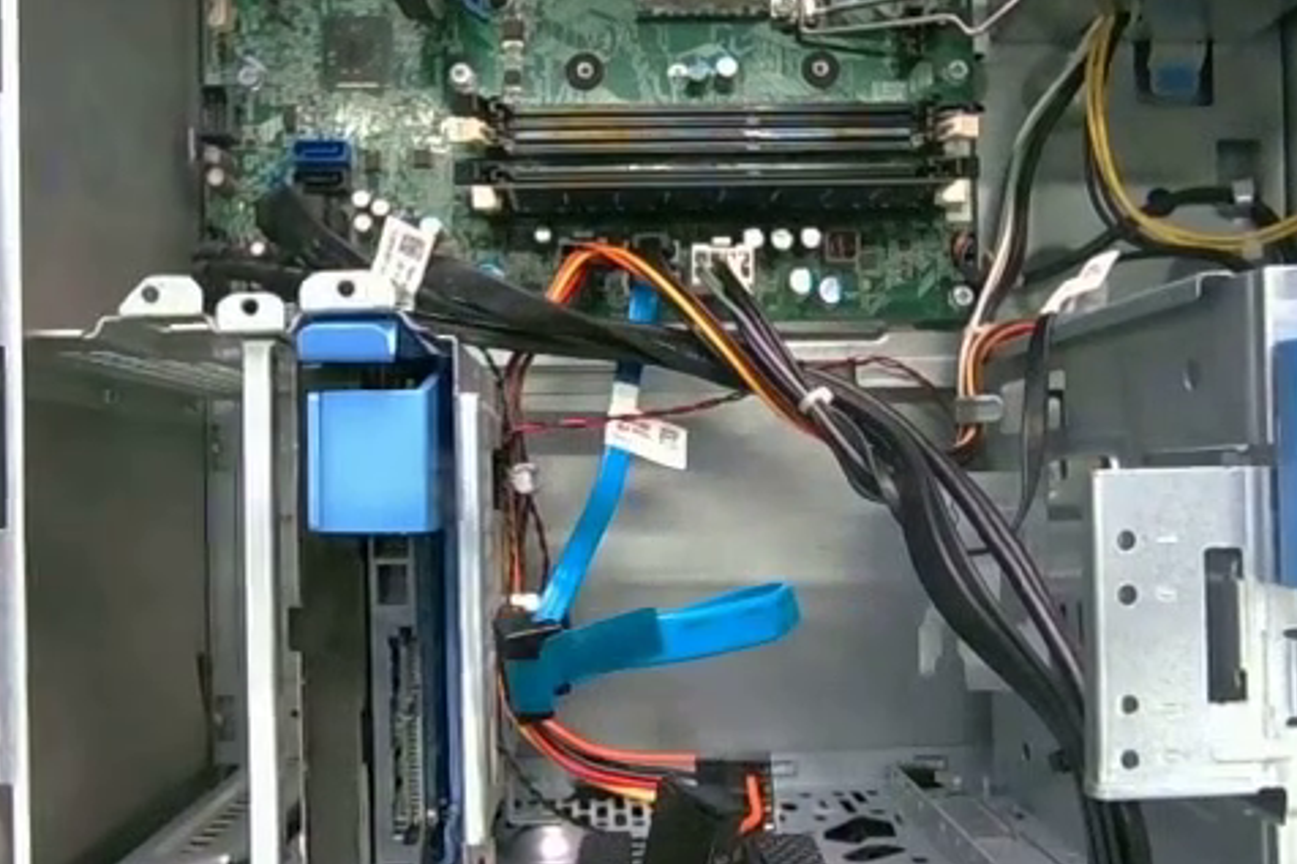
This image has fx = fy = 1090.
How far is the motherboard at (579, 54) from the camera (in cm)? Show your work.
Real size ≈ 24.3 cm
Opposite edges: (204, 47), (975, 63)
Apparent size = sqrt((975 - 204)^2 + (63 - 47)^2) = 771 px
Distance from the camera = focal length * real size / apparent size = 1090 * 24.3 / 771 = 34.4 cm
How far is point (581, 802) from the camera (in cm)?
31.7
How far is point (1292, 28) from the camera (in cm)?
35.1
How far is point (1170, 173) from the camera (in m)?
0.35
